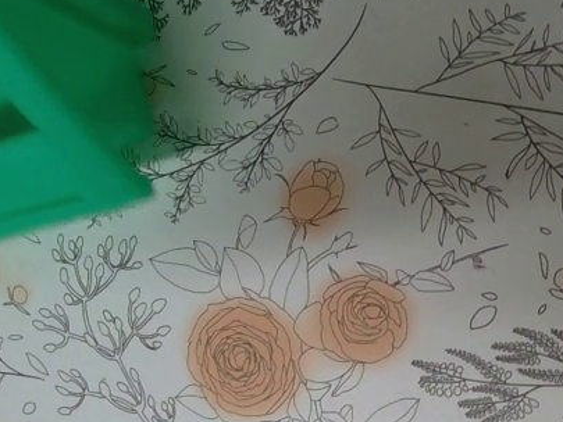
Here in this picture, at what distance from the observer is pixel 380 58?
155 mm

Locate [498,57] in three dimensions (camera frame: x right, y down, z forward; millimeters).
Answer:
(58, -41, 143)

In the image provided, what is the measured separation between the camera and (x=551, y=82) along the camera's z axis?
0.453 ft

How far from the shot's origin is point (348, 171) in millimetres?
158

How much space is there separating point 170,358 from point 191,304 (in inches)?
0.79

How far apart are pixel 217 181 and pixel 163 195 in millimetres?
20

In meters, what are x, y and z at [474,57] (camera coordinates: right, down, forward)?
(0.052, -0.041, 0.146)

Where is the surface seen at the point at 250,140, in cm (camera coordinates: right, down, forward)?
(-0.9, -2.1, 17.0)

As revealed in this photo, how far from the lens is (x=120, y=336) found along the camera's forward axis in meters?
0.186

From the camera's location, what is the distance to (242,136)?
17.1cm

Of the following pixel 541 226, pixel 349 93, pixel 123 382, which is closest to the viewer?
pixel 541 226

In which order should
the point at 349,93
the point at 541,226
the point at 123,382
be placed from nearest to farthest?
1. the point at 541,226
2. the point at 349,93
3. the point at 123,382

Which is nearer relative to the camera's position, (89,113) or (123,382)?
(89,113)

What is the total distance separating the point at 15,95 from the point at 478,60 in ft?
0.370

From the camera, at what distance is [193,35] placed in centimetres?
17.8

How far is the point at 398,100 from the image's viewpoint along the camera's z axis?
0.502ft

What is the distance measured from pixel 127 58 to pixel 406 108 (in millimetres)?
84

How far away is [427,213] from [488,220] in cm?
1.7

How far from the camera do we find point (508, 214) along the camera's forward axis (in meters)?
0.141

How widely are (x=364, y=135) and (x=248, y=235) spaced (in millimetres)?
47

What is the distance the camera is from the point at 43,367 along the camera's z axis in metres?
0.199

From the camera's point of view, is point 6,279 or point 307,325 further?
point 6,279

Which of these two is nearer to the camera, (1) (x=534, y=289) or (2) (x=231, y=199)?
(1) (x=534, y=289)
